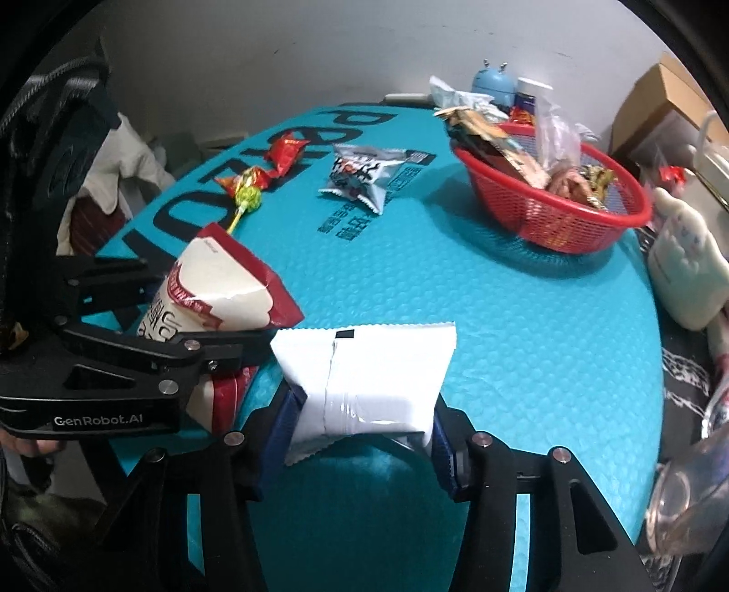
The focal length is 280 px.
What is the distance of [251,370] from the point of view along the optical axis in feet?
0.430

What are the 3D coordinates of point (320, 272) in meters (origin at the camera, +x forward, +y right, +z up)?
(0.187, -0.026, 0.026)

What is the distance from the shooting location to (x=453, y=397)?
0.126 m

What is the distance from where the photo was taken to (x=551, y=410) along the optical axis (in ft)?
0.365

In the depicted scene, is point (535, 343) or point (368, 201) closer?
point (535, 343)

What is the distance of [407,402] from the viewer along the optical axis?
0.088 m

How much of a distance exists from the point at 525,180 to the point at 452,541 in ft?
0.677

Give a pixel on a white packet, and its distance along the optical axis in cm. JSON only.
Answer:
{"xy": [369, 378], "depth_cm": 9.6}

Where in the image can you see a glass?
(684, 491)

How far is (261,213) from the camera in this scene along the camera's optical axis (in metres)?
0.244

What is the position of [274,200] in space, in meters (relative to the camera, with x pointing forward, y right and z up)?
(0.256, -0.083, 0.110)

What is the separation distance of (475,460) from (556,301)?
133 millimetres

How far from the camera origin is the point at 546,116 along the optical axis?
0.527 feet

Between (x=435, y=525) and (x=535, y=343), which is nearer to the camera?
(x=435, y=525)

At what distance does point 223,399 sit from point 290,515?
63mm

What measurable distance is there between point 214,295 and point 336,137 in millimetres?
351

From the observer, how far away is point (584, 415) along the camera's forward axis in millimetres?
104

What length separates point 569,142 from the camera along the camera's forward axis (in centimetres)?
15.8

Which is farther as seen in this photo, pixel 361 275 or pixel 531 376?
pixel 361 275
